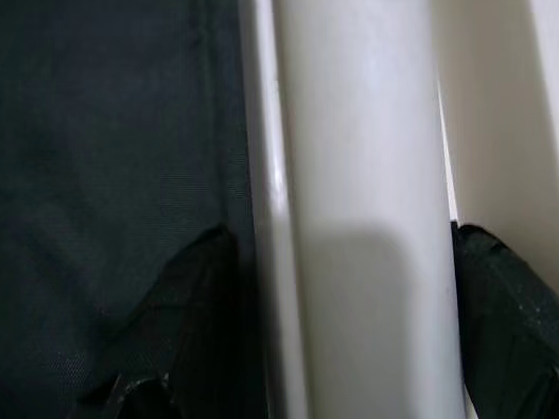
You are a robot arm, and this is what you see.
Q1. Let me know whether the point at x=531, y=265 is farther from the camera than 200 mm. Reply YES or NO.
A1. NO

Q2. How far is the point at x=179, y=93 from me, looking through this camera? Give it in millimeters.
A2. 114 mm from the camera.

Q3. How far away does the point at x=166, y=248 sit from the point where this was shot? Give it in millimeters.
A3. Looks like 108 mm.

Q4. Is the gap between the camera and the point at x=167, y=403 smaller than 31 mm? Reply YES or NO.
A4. NO

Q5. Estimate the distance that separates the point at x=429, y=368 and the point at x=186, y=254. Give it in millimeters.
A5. ~52 mm

